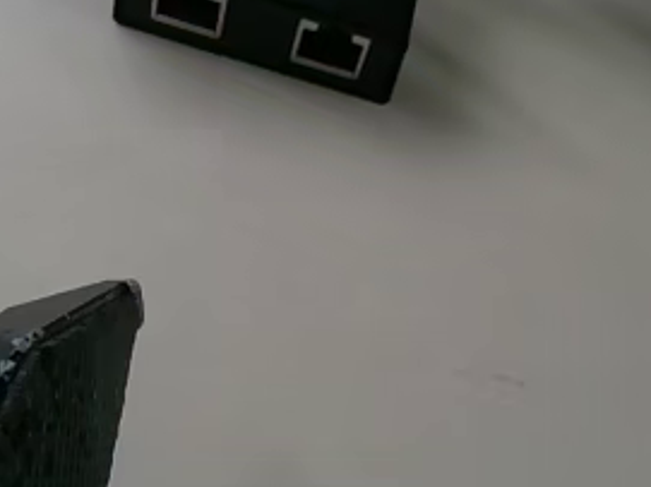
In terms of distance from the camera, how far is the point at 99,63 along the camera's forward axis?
0.575 ft

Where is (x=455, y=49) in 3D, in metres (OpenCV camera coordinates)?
(0.027, -0.041, 0.198)

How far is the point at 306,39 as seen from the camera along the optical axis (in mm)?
180

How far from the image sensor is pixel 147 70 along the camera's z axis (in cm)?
17.7

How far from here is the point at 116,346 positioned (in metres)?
0.095

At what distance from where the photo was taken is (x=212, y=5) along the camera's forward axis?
177 millimetres

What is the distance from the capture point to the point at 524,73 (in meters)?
0.198

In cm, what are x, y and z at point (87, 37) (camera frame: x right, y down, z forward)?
(-4.4, -3.8, 17.8)

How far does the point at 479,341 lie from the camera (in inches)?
6.15

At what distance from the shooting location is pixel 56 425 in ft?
0.256

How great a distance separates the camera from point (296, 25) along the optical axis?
178mm

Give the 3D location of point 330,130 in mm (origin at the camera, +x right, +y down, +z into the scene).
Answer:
(1, -21, 180)

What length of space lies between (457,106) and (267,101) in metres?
0.038
